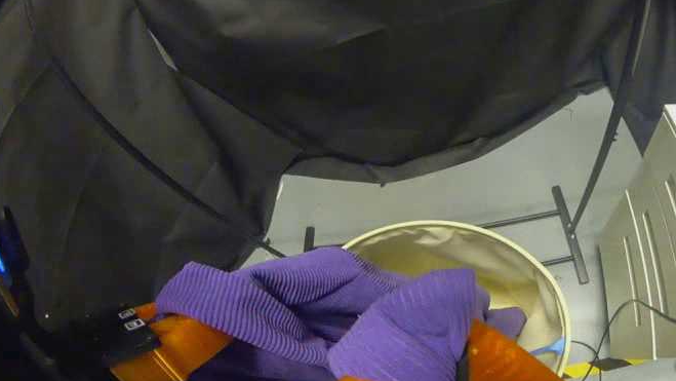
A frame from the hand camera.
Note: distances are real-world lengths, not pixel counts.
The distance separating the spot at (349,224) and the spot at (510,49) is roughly 85.3 cm.
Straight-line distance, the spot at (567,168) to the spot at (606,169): 14.2 cm.
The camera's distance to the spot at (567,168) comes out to 87.4 cm.
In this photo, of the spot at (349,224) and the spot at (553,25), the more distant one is the spot at (349,224).
